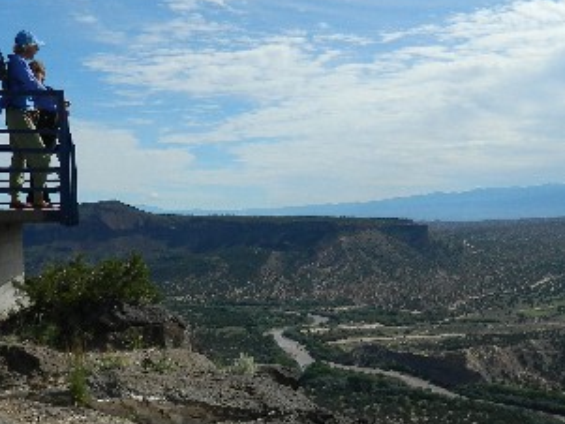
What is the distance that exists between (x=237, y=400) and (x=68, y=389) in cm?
157

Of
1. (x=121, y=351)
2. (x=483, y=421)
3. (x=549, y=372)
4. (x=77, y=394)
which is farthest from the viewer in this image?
(x=549, y=372)

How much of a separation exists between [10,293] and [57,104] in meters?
2.67

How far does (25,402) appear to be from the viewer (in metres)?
8.10

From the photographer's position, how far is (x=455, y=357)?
6914cm

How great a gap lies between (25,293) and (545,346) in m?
67.3

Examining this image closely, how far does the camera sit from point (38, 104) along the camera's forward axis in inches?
432

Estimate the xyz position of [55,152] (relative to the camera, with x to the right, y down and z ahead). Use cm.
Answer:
(-265, -68, 1096)

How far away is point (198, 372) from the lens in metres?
9.62

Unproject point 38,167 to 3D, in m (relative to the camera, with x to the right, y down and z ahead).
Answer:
(-2.89, -0.51, 11.11)

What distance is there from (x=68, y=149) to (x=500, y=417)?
157 feet

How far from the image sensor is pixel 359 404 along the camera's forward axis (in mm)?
54492

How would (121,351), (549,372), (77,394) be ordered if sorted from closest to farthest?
(77,394) < (121,351) < (549,372)

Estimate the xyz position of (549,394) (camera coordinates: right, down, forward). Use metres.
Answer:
(18.56, 12.72, 62.60)

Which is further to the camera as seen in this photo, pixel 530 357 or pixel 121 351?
pixel 530 357

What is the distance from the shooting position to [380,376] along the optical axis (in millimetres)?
67674

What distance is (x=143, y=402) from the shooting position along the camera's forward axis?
8.24m

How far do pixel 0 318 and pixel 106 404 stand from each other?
12.1ft

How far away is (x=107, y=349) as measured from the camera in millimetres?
10771

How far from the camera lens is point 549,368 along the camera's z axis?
70.6 m

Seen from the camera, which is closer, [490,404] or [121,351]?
[121,351]

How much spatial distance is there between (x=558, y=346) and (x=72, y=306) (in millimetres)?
68208

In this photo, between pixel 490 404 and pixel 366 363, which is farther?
pixel 366 363
